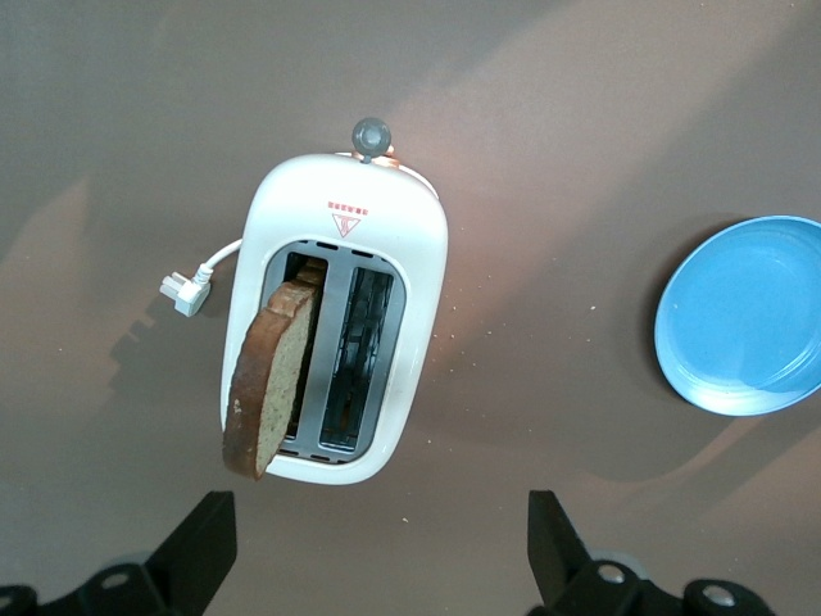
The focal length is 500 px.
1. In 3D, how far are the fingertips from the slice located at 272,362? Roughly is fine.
0.11 meters in a straight line.
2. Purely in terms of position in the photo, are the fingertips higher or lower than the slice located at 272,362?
The fingertips are lower in the photo.
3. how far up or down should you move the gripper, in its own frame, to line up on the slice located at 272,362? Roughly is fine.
Move the gripper 0.03 meters up.
